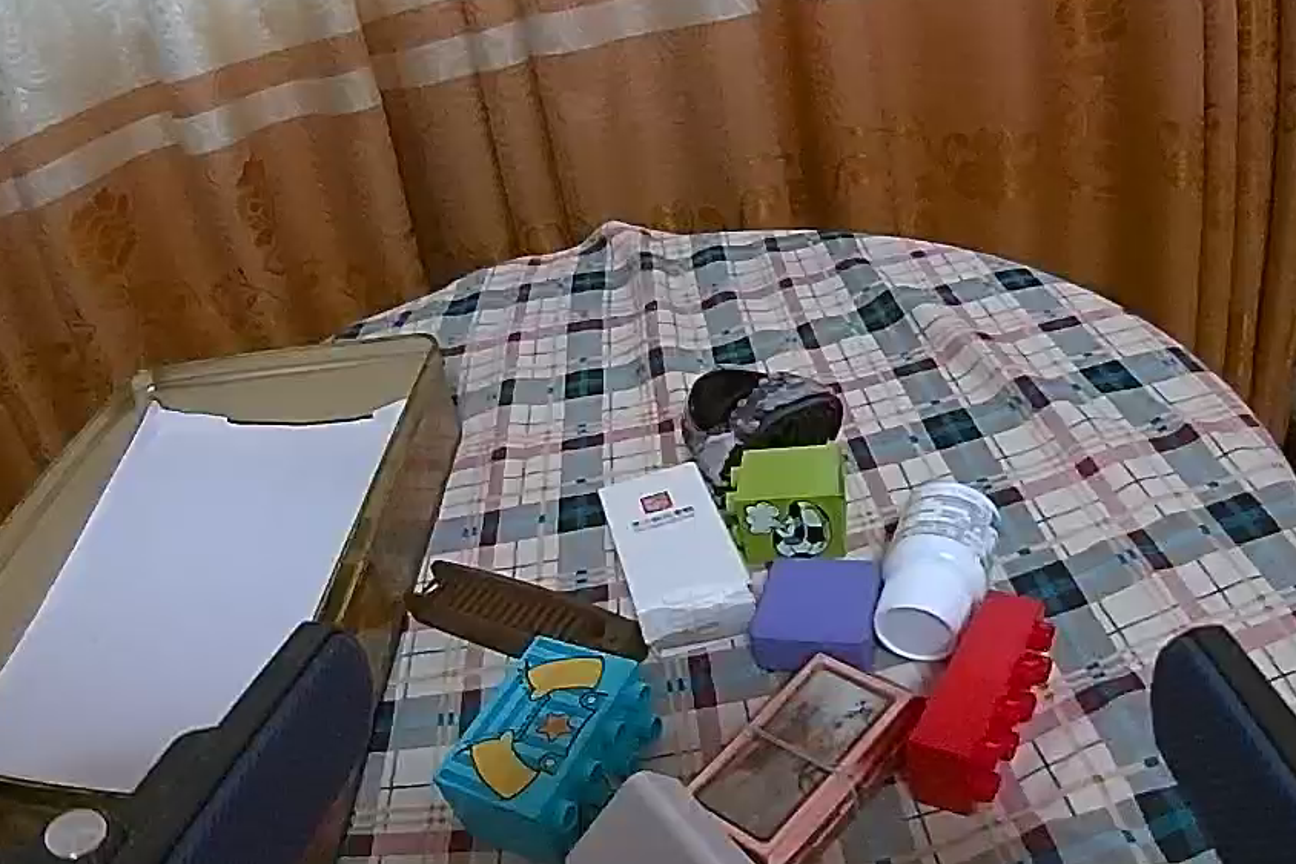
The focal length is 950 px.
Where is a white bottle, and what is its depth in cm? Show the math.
Pixel: (942, 551)
Edges: (886, 555), (986, 588)
Apparent size = sqrt((986 - 886)^2 + (588 - 555)^2) = 105 px
Physical size ≈ 3.5 cm
Depth = focal length * physical size / apparent size = 950 * 3.5 / 105 = 31.7 cm
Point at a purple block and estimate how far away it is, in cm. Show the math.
Pixel: (813, 606)
Edges: (754, 614), (874, 614)
Apparent size = 874 - 754 = 120 px
Physical size ≈ 3.9 cm
Depth = focal length * physical size / apparent size = 950 * 3.9 / 120 = 30.9 cm
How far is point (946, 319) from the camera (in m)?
0.471
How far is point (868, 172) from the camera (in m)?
0.795
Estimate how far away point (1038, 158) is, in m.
0.875
